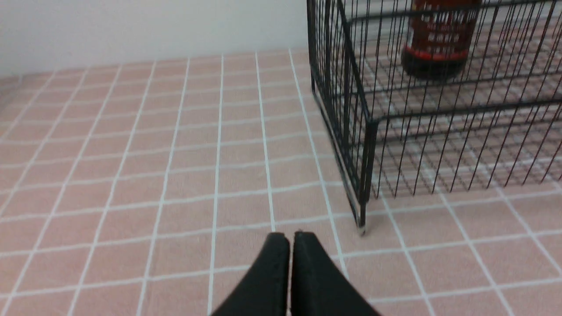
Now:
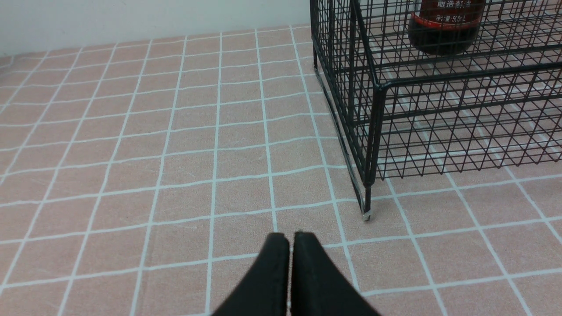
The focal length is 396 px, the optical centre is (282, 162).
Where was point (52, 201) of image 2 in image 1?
[59, 215]
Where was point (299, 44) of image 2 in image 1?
[297, 67]
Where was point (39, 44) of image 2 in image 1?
[46, 64]
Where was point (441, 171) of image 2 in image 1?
[432, 190]
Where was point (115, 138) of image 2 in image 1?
[120, 156]
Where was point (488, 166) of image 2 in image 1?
[476, 188]
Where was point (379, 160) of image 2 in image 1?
[373, 181]
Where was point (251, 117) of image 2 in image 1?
[251, 136]
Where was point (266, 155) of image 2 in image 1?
[265, 172]
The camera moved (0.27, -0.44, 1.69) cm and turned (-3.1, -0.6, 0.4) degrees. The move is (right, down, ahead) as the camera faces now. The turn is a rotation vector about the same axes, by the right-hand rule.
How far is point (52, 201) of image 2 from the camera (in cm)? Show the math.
Same point in image 1: (59, 215)
Lens distortion: small
With the camera's turn undone = (59, 215) rotated by (3.1, 0.6, -0.4) degrees = (66, 195)
Disparity in x = 66 - 52 = 14 px
Pixels from centre = 66 - 282 = -216 px
Depth = (focal length * move right - pixels from centre * move ahead) / disparity = (396 * 0.27 - (-216) * 1.69) / 14 = (106.92 - (-365.04)) / 14 = 471.96 / 14 = 33.7 cm
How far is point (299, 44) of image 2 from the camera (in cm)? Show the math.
Same point in image 1: (297, 67)
Lens distortion: small
With the camera's turn undone = (297, 67) rotated by (3.1, 0.6, -0.4) degrees = (301, 44)
Disparity in x = 301 - 299 = 2 px, too small to triangulate
Depth by eye ~ 52.8 cm
